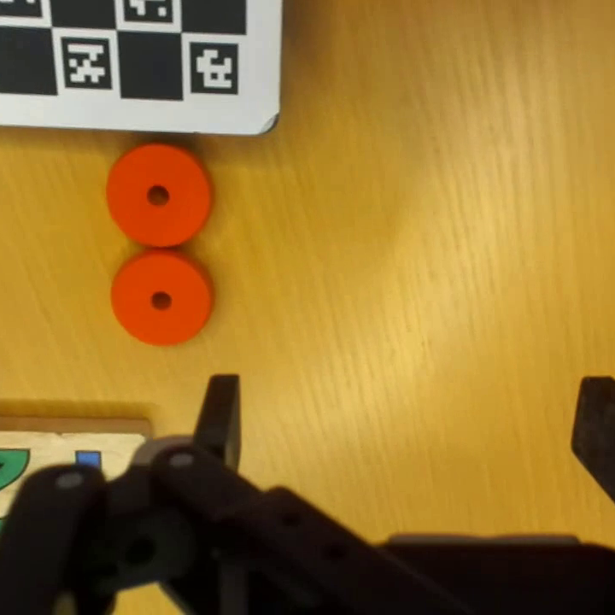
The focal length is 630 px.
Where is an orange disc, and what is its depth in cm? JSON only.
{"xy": [158, 182], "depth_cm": 21.6}
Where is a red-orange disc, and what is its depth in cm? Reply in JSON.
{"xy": [162, 287], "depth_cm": 22.9}
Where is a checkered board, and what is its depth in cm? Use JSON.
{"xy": [113, 65], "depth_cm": 19.7}
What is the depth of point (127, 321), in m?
0.23
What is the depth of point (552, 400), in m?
0.27
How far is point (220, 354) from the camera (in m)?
0.25
